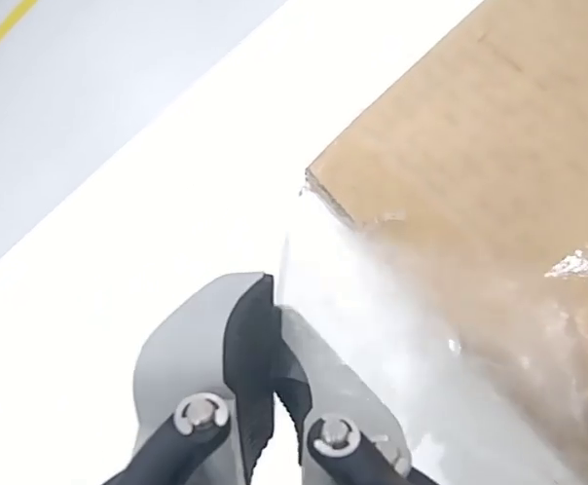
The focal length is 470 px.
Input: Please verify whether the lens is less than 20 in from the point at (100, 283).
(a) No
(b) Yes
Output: (b)
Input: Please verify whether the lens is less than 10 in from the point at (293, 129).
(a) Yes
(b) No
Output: (b)
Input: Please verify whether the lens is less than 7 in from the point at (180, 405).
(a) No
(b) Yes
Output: (b)
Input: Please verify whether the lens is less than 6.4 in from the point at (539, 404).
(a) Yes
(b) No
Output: (a)
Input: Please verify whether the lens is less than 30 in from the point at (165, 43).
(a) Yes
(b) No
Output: (b)
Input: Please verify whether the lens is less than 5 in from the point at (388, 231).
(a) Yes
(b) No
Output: (b)
